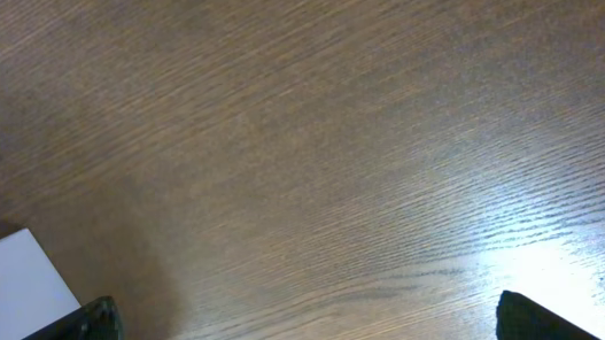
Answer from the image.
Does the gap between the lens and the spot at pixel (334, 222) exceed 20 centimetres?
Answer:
yes
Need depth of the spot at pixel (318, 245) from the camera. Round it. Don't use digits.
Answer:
twenty-seven centimetres
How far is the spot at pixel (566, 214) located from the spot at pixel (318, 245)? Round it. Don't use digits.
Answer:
seventeen centimetres
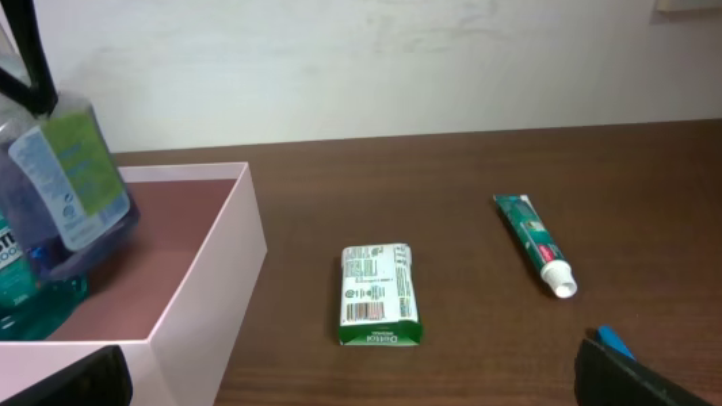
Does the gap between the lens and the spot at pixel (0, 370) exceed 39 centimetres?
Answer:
no
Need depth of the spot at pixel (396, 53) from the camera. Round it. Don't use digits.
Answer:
fifty-six centimetres
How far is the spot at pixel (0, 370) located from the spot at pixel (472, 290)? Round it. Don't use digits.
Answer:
thirty centimetres
